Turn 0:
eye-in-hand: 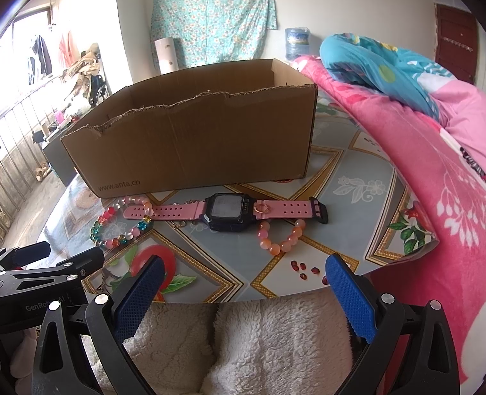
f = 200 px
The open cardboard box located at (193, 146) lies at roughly 16 centimeters from the camera.
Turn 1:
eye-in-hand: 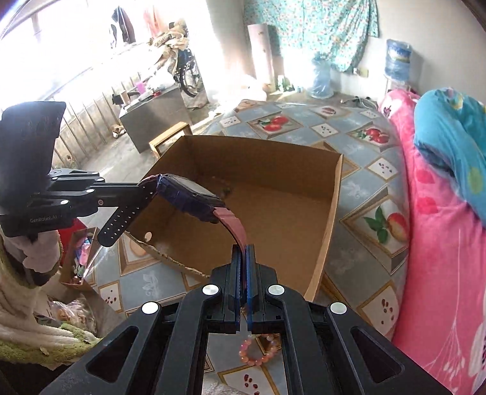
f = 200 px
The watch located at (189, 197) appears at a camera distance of 11 centimeters.
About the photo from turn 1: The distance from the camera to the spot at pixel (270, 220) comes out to 30 centimeters.
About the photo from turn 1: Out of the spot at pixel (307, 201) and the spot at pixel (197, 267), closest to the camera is the spot at pixel (197, 267).
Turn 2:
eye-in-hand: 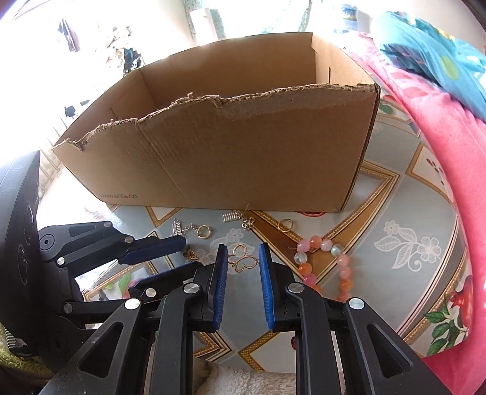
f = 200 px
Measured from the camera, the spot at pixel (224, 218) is 16 centimeters away.
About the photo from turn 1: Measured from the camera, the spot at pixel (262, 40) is 139 centimeters away.
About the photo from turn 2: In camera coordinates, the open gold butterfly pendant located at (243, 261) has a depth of 13 centimeters.
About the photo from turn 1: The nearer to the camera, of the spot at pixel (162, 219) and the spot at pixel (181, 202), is the spot at pixel (181, 202).
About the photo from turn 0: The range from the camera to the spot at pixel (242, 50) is 148 centimeters.
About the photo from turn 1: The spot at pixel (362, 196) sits 27 centimeters from the camera.
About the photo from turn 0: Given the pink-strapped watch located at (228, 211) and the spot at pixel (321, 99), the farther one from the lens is the spot at pixel (321, 99).
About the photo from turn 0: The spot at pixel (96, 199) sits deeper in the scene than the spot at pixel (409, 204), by 9 centimeters.
